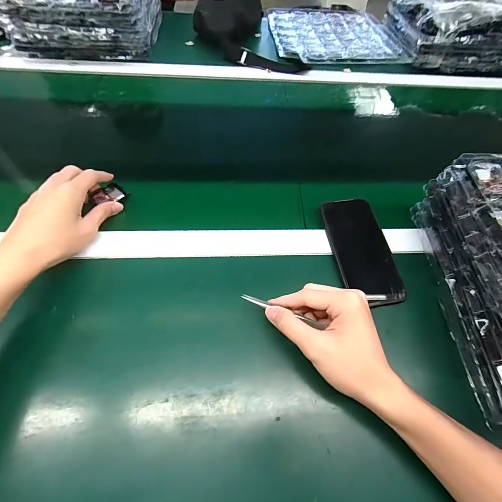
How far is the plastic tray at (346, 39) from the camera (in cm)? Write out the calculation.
Endpoints: (271, 37), (396, 38)
Actual size ≈ 31.5 cm
Size in the image = √((396 - 271)² + (38 - 37)²) = 125 px
Focal length ≈ 300 px
Distance from the camera = focal length × actual size / size in the image = 300 × 31.5 / 125 = 75.6 cm
